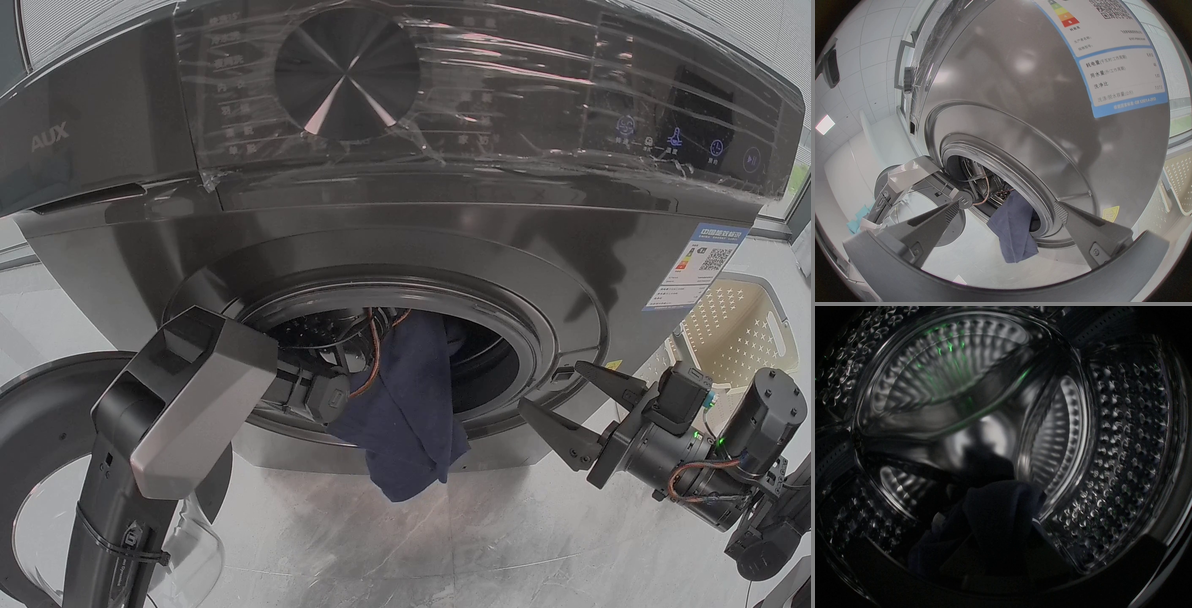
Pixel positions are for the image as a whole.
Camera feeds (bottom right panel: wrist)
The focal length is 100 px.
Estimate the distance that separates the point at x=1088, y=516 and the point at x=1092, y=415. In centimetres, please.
24
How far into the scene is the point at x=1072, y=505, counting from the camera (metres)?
0.22
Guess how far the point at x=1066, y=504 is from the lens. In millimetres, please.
231
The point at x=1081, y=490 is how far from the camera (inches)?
8
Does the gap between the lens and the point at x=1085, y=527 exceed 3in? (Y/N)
Y
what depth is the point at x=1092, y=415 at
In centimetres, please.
18
